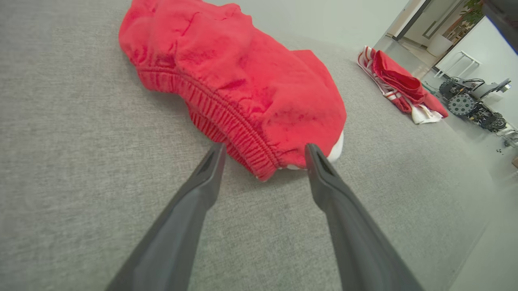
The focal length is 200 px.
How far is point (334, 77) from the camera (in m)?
0.315
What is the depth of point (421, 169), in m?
0.255
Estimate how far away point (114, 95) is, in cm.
14.3
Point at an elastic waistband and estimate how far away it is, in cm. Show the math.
Location: (226, 117)
Edge pixels: (154, 67), (277, 168)
Size in the image = sqrt((277 - 154)^2 + (168 - 67)^2) = 159 px
Physical size ≈ 10.4 cm
Distance from the camera = focal length * physical size / size in the image = 200 * 10.4 / 159 = 13.1 cm
